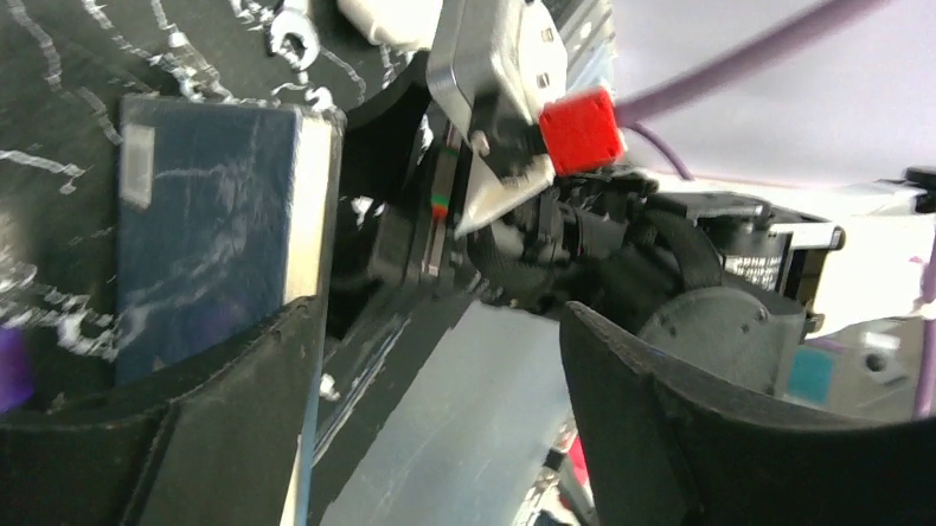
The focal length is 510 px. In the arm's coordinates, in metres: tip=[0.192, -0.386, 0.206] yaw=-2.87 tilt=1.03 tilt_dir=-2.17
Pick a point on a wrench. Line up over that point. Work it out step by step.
Wrench: pixel (293, 34)
Going straight down, the gripper lands at: (153, 215)
Offset right in the picture: about 0.090 m
Offset up in the picture: about 0.092 m
Picture right, in the arm's axes = (cos(yaw), sin(yaw)) = (cos(-2.87), sin(-2.87)) = (-0.963, -0.268)
Picture up, in the arm's axes = (-sin(yaw), cos(yaw)) = (0.268, -0.963)
Move = offset right * picture right + offset up * picture up = 0.090 * (-0.963, -0.268) + 0.092 * (0.268, -0.963) = (-0.062, -0.113) m
Target = tip + move = (0.192, -0.386) + (-0.062, -0.113) = (0.130, -0.499) m
Distance to move = sqrt((-0.062)^2 + (-0.113)^2) = 0.129 m
Lined up already (within 0.02 m)? 0.129 >= 0.02, so no
